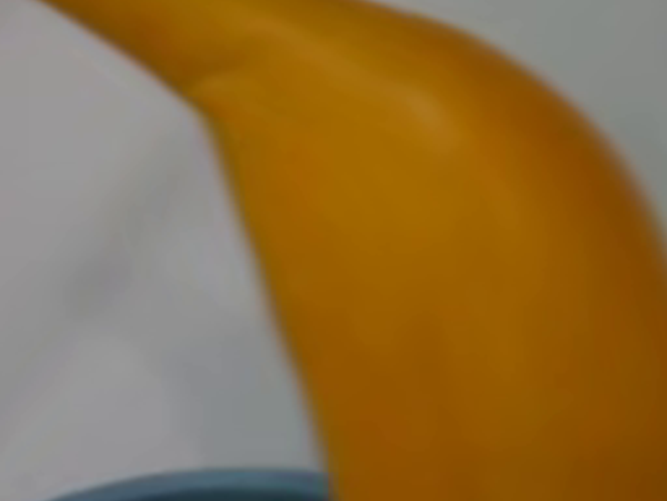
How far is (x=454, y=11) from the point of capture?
0.324 metres

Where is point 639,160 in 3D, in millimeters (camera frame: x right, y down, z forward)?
(57, -17, 290)

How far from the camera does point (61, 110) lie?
343 millimetres

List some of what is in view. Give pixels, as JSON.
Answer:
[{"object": "banana", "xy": [491, 424]}]

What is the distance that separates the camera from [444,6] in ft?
1.067

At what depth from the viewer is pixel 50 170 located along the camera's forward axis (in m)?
0.334

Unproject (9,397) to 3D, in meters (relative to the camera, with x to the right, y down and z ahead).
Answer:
(-0.062, 0.028, 0.306)

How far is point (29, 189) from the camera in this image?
0.333m

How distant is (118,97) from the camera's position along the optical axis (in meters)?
0.340

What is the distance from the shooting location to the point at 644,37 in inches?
12.01

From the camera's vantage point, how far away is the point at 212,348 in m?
0.297
